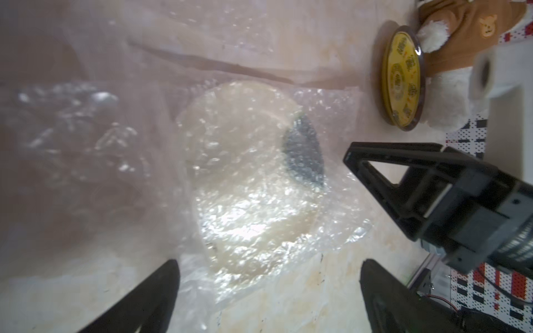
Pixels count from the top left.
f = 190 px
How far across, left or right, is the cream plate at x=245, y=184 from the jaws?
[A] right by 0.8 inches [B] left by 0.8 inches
B
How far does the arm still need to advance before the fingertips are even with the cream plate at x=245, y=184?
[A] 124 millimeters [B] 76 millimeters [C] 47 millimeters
B
